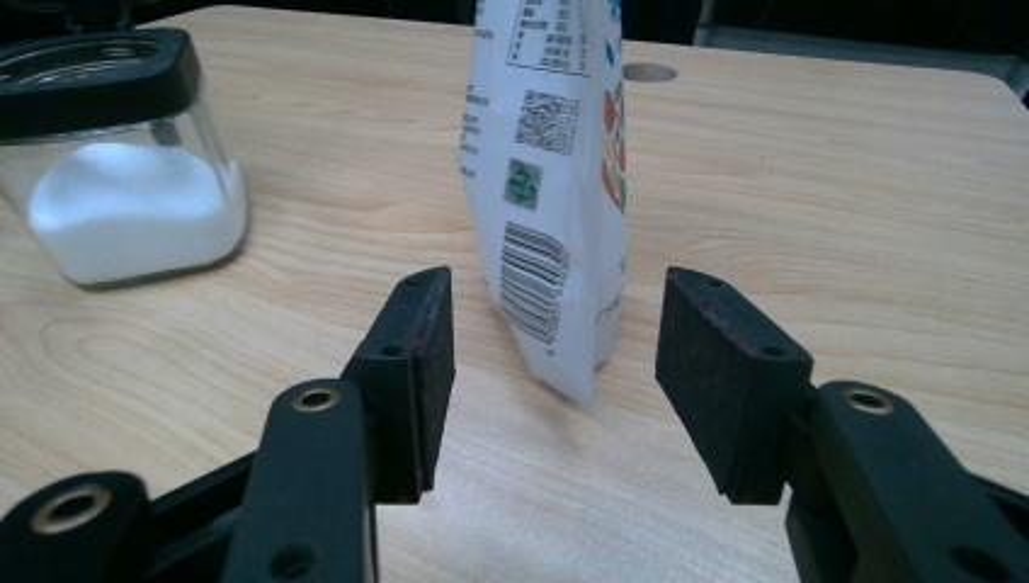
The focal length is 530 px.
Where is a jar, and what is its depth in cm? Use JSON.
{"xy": [120, 173], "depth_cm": 19.4}
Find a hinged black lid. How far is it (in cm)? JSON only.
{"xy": [107, 78], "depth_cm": 17.4}
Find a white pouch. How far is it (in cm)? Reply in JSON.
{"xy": [544, 112], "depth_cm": 13.9}
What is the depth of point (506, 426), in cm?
16.2
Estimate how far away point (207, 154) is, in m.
0.210
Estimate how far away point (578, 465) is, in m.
0.151
